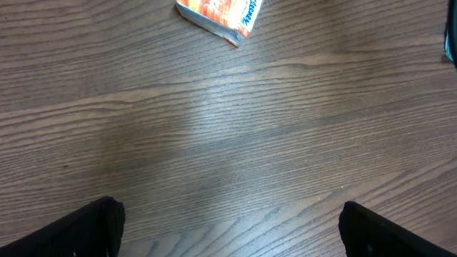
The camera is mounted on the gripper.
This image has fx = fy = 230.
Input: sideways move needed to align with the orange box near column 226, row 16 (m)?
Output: left by 0.003 m
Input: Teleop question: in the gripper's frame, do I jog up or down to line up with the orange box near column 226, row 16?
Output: up
